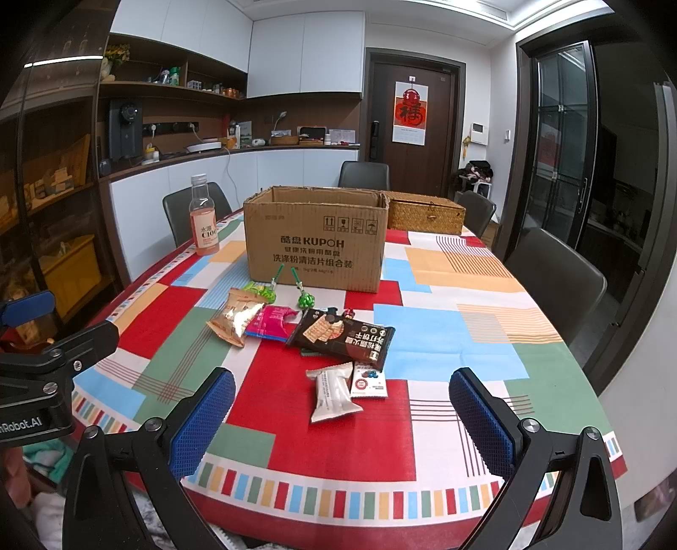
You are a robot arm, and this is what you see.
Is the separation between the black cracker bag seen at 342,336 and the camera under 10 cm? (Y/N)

N.

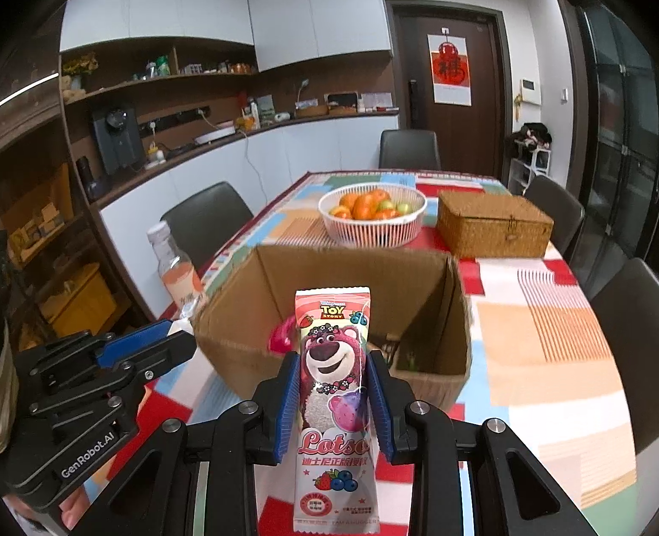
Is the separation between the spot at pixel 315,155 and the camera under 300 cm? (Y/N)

Y.

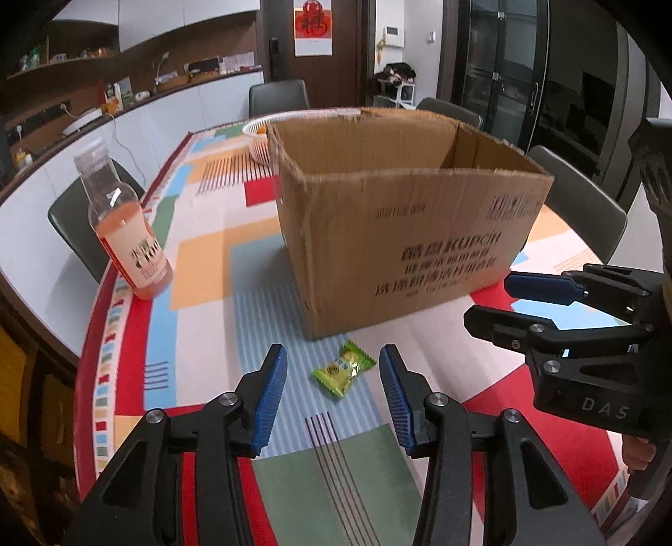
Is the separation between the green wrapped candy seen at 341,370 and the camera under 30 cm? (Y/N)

Y.

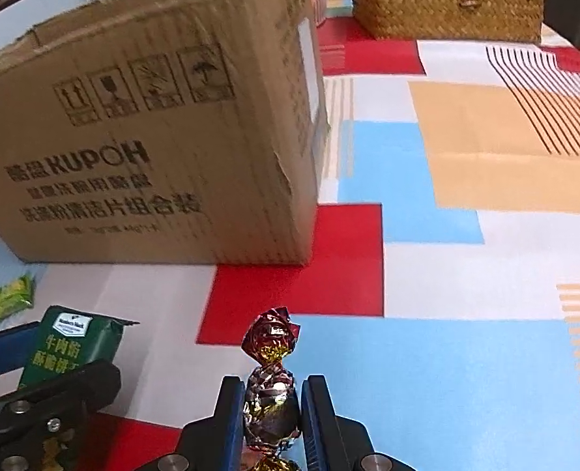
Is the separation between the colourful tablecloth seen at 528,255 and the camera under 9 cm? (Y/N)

N.

